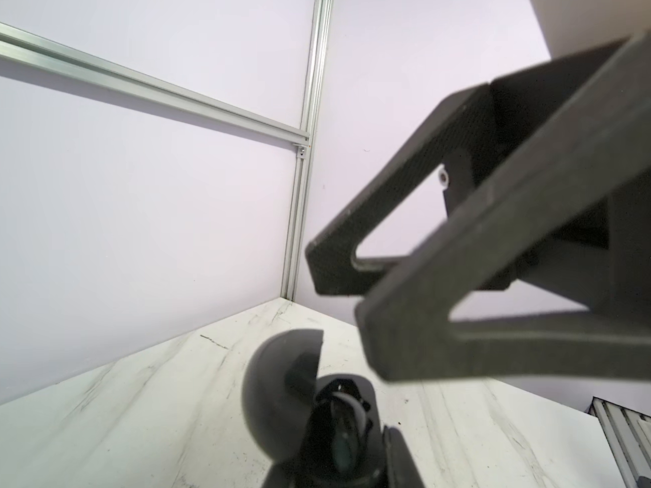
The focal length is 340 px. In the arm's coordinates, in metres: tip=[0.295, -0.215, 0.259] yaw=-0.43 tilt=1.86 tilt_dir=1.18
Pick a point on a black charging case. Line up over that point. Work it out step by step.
Black charging case: at (341, 486)
Going straight down, the gripper lands at: (346, 448)
Error right in the image ~ -0.002 m
Error up in the image ~ -0.023 m
Image right, in the arm's axes = (cos(yaw), sin(yaw)) = (cos(-0.43), sin(-0.43)) = (0.909, -0.417)
Image up, in the arm's axes = (-sin(yaw), cos(yaw)) = (0.417, 0.909)
Move = error right * image right + error up * image up = -0.002 * (0.909, -0.417) + (-0.023) * (0.417, 0.909) = (-0.011, -0.020) m
New position = tip + move = (0.295, -0.215) + (-0.011, -0.020) = (0.284, -0.235) m
Distance to move = sqrt((-0.011)**2 + (-0.020)**2) = 0.023 m
Lined up already (within 0.02 m)? 0.023 >= 0.02, so no
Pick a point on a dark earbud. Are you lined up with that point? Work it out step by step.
Dark earbud: at (344, 430)
Going straight down, the gripper lands at: (346, 448)
Error right in the image ~ -0.003 m
Error up in the image ~ -0.013 m, ignoring height (the point only appears above the landing spot because of the viewpoint)
Image right, in the arm's axes = (cos(yaw), sin(yaw)) = (cos(-0.43), sin(-0.43)) = (0.909, -0.417)
Image up, in the arm's axes = (-sin(yaw), cos(yaw)) = (0.417, 0.909)
Move = error right * image right + error up * image up = -0.003 * (0.909, -0.417) + (-0.013) * (0.417, 0.909) = (-0.008, -0.011) m
New position = tip + move = (0.295, -0.215) + (-0.008, -0.011) = (0.287, -0.226) m
Distance to move = sqrt((-0.008)**2 + (-0.011)**2) = 0.014 m
Lined up (within 0.02 m)? 0.014 < 0.02, so yes
